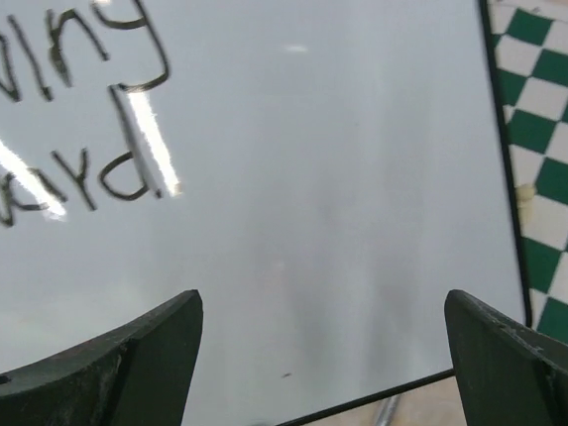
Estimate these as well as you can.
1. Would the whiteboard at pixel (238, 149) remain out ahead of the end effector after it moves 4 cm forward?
yes
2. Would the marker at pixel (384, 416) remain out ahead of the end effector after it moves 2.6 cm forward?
no
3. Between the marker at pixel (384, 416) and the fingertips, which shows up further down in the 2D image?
the marker at pixel (384, 416)
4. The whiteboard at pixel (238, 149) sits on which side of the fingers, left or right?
left
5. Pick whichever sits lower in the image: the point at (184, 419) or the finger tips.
the point at (184, 419)
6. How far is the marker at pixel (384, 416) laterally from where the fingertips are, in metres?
right: 0.035 m
